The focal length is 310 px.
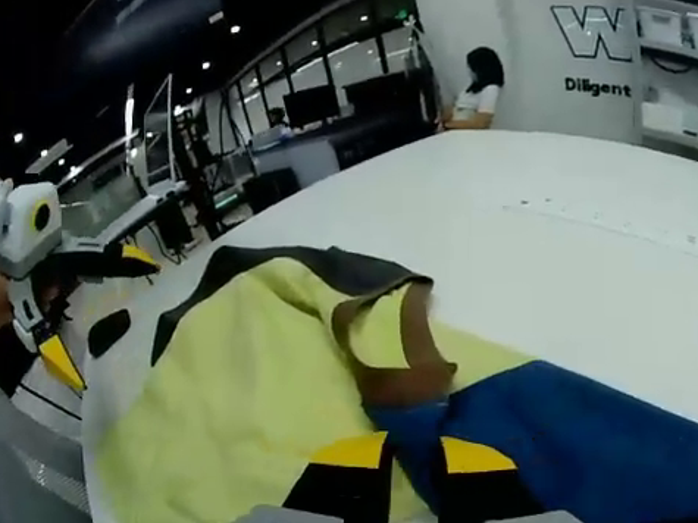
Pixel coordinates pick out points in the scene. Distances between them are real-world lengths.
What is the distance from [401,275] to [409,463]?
0.552 ft

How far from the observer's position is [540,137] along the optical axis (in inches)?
27.30

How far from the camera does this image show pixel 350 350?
18.2 centimetres

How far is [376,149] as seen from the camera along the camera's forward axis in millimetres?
2191

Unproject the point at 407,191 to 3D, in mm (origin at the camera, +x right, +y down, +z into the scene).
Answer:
(92, -113, 486)

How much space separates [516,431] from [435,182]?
446 mm

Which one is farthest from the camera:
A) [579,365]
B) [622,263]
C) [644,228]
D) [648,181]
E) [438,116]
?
[438,116]

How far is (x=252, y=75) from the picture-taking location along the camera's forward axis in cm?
498.7

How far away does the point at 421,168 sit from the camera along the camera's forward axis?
60.0cm

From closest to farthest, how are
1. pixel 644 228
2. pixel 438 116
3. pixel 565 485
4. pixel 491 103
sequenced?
pixel 565 485
pixel 644 228
pixel 491 103
pixel 438 116

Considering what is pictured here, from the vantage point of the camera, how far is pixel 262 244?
0.47 meters

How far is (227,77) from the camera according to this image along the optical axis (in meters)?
5.05

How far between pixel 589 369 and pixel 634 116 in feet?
8.08

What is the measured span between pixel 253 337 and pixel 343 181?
491 mm

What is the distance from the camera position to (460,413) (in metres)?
0.12

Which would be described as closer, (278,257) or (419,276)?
(419,276)

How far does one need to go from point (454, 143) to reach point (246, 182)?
2229 mm

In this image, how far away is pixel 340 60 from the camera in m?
3.56

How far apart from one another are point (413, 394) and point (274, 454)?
0.270ft

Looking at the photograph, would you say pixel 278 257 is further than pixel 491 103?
No

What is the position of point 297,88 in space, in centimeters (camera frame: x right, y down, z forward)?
(-92.9, -275.7, 440.1)

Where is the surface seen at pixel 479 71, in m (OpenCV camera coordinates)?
(0.731, -1.208, 1.537)

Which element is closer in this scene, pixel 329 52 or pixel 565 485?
pixel 565 485
